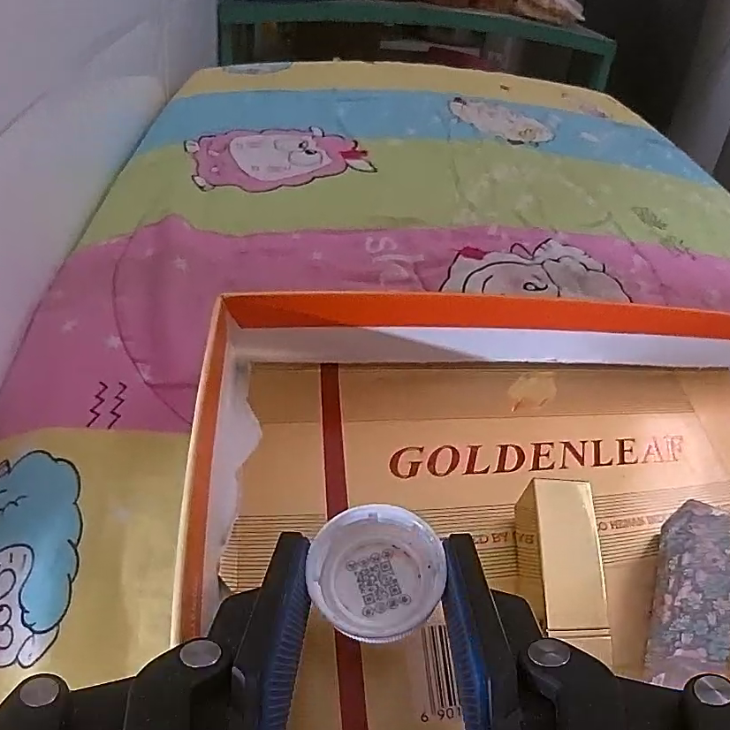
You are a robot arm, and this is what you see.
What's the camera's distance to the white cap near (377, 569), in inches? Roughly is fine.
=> The camera is 5 in from the white cap near (377, 569).
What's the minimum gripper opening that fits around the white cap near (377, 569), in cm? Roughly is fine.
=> My estimate is 3 cm.
